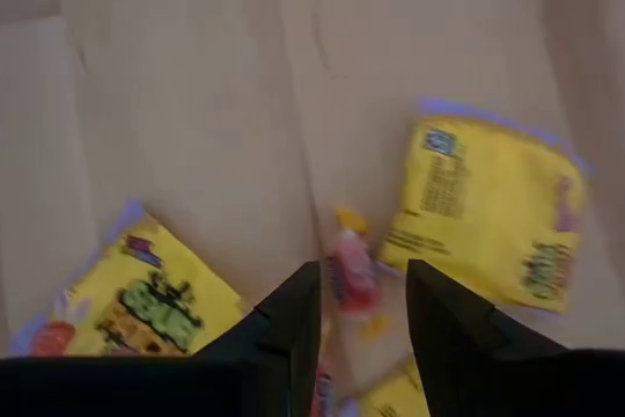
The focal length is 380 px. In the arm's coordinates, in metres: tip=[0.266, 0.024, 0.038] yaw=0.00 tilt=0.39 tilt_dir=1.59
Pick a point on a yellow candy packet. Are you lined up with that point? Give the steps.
Yellow candy packet: pixel (490, 214)
Where the gripper would land: (345, 259)
Offset right in the picture ≈ 0.056 m
Offset up in the picture ≈ 0.018 m
Picture right, in the arm's axes = (cos(yaw), sin(yaw)) = (cos(0.00), sin(0.00)) = (1.000, 0.000)
Picture up, in the arm's axes = (-sin(yaw), cos(yaw)) = (0.000, 1.000)
Move = offset right * picture right + offset up * picture up = 0.056 * (1.000, 0.000) + 0.018 * (0.000, 1.000) = (0.056, 0.018) m
Target = tip + move = (0.266, 0.024) + (0.056, 0.018) = (0.322, 0.042) m
Length of the move = sqrt(0.056^2 + 0.018^2) = 0.059 m
Lined up (within 0.02 m)? 0.059 >= 0.02, so no
